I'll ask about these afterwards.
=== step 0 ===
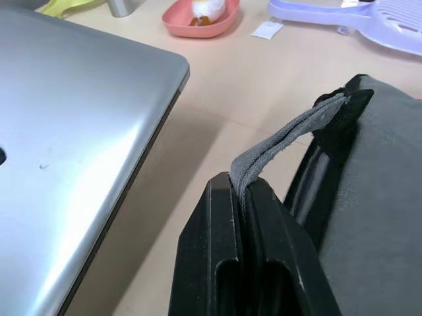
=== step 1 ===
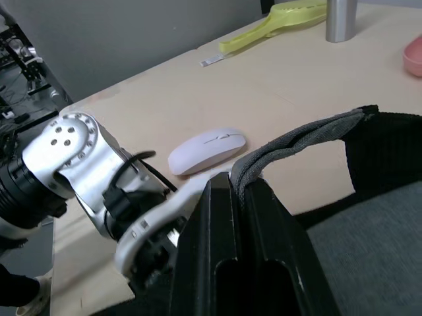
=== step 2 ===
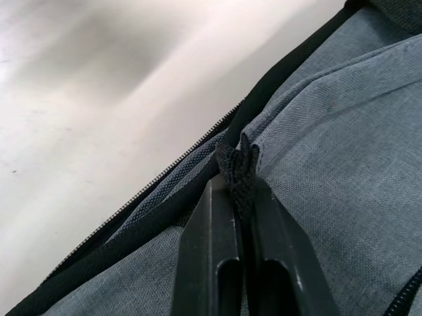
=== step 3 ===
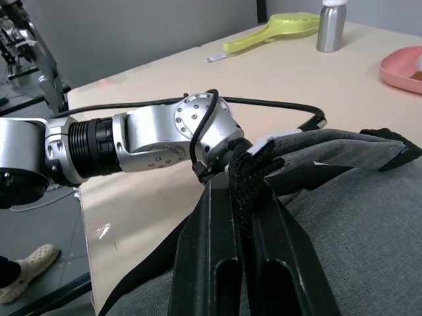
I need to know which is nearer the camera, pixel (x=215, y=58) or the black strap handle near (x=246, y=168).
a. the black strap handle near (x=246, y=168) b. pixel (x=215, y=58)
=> a. the black strap handle near (x=246, y=168)
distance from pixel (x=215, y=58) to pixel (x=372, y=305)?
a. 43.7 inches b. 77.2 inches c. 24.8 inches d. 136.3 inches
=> c. 24.8 inches
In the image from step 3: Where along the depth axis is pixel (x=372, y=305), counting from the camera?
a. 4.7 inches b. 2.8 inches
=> a. 4.7 inches
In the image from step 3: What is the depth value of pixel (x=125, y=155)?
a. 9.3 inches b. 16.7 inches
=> a. 9.3 inches
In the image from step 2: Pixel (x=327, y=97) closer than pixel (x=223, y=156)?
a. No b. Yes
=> a. No
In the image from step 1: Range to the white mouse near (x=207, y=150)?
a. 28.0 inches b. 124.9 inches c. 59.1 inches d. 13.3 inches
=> d. 13.3 inches
